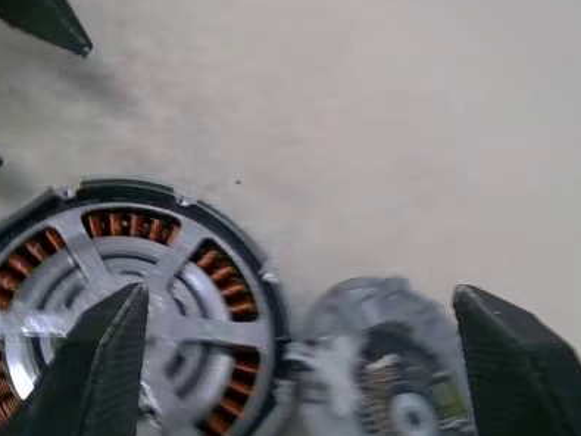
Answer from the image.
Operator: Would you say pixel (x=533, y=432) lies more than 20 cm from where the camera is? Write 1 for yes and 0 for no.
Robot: 0
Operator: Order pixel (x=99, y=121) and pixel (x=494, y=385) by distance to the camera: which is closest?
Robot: pixel (x=494, y=385)
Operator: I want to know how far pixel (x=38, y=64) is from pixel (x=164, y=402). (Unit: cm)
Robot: 14.2 cm
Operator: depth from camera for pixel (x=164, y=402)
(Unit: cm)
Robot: 13.7 cm
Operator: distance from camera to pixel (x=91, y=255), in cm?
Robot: 14.5 cm
